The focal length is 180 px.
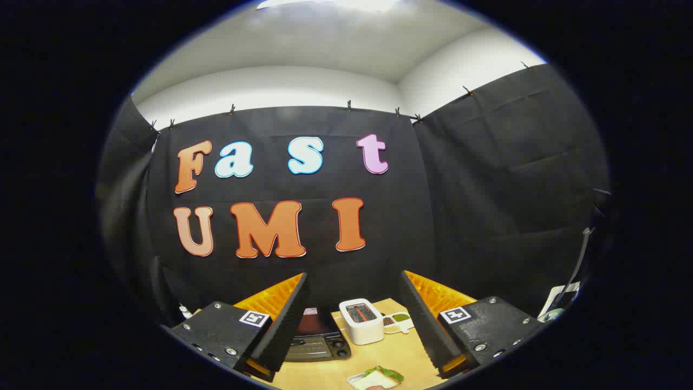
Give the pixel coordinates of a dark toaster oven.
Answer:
[316,336]

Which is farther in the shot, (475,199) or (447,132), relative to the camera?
(447,132)

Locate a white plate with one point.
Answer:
(353, 378)

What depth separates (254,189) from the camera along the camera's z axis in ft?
2.42

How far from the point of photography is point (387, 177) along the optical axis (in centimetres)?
97.9

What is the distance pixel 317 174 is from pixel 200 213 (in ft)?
2.12

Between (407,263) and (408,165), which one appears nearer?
(407,263)

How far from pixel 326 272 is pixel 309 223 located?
27.2 cm

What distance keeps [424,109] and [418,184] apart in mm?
1258

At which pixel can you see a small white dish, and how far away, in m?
(398, 321), 0.566 m

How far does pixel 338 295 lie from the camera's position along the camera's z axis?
75.3 cm

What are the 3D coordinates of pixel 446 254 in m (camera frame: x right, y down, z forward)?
(0.551, 0.347, 0.888)

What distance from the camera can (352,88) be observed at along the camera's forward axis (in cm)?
172.2

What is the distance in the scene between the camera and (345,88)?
66.43 inches

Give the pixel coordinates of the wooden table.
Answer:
(389, 352)

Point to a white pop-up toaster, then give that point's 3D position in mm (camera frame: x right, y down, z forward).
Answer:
(361, 320), at (33, 440, 450)

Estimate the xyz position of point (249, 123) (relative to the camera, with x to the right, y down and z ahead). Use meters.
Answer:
(-0.579, -0.509, 0.787)

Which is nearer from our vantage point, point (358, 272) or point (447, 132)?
point (358, 272)

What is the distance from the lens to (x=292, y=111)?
2.899 feet

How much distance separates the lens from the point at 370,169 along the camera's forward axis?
0.96 metres

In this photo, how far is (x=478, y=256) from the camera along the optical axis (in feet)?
2.35

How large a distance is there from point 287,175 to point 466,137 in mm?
1040
